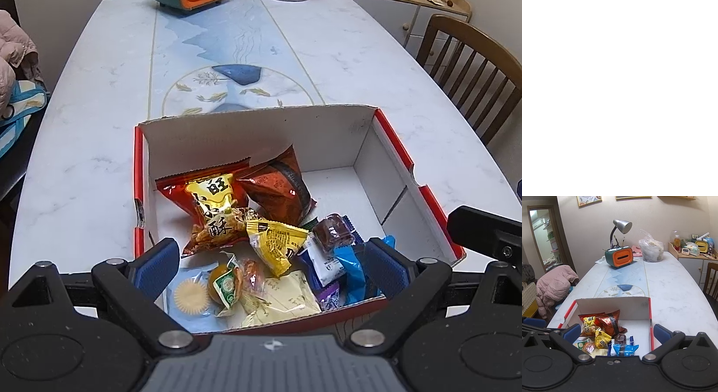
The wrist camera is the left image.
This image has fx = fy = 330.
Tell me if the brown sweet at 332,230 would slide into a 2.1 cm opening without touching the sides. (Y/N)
N
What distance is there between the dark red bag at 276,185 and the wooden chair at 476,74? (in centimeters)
Approximately 108.6 cm.
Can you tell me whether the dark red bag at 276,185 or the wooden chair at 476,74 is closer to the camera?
Should be the dark red bag.
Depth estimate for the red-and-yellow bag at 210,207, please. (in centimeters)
31.3 cm or so.
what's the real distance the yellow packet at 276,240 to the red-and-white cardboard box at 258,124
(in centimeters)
Just about 12.8 cm.
